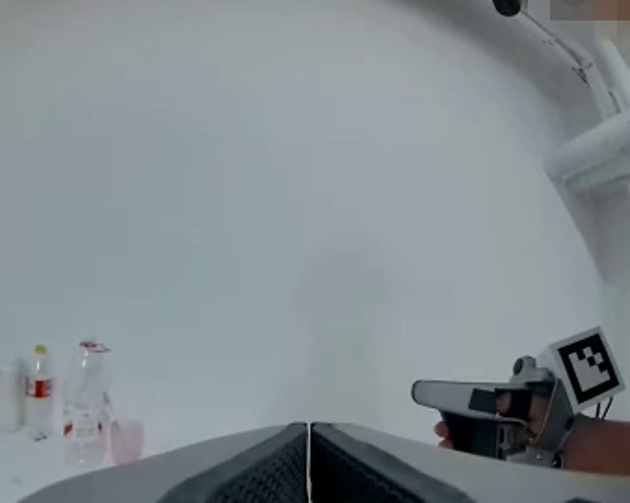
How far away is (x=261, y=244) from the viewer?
29.38 inches

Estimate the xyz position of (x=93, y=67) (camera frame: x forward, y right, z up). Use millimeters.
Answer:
(754, -764, 677)

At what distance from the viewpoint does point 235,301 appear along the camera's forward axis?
2.268 feet

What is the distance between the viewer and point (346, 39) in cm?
104.9

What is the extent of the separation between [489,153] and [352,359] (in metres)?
1.06

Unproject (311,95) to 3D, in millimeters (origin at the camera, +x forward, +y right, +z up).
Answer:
(918, -10, 539)

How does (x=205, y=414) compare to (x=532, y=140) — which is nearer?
(x=205, y=414)

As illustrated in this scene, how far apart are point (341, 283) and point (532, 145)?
1.34 metres

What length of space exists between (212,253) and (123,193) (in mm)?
310

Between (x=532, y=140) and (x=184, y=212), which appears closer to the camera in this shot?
(x=184, y=212)

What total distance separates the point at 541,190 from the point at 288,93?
124.7cm

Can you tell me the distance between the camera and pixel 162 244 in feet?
2.22

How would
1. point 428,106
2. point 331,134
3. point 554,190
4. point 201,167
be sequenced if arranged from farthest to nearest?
point 554,190 > point 428,106 > point 331,134 > point 201,167

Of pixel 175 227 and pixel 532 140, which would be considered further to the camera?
pixel 532 140

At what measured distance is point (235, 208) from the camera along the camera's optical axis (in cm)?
75.2

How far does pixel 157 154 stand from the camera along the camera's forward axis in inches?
28.86

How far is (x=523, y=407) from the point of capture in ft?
0.63

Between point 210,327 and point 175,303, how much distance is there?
109 mm

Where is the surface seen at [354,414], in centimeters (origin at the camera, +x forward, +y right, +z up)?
(69.6, 11.2, -45.4)

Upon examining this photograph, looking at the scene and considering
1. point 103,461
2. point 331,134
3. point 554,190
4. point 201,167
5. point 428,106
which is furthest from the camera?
point 554,190

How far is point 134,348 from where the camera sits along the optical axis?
0.59 m

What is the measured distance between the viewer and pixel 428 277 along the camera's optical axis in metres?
0.86

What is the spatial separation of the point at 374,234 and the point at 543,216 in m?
0.96
